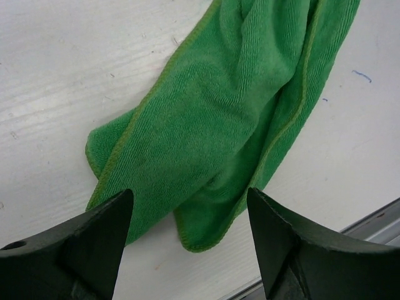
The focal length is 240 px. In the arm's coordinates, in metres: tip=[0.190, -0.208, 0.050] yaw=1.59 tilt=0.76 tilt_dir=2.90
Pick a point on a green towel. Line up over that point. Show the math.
Green towel: at (231, 112)
Where the gripper would land: (183, 182)
Error right in the picture: about 0.033 m
Error up in the picture: about 0.048 m
Picture right, in the arm's axes = (cos(yaw), sin(yaw)) = (cos(1.59), sin(1.59)) = (-0.019, 1.000)
Picture up, in the arm's axes = (-sin(yaw), cos(yaw)) = (-1.000, -0.019)
Move = error right * picture right + error up * picture up = 0.033 * (-0.019, 1.000) + 0.048 * (-1.000, -0.019) = (-0.049, 0.032) m
Target = tip + move = (0.190, -0.208) + (-0.049, 0.032) = (0.141, -0.176) m
Distance to move = sqrt((-0.049)^2 + 0.032^2) = 0.059 m
Lined up before moving (within 0.02 m)? 0.059 >= 0.02, so no
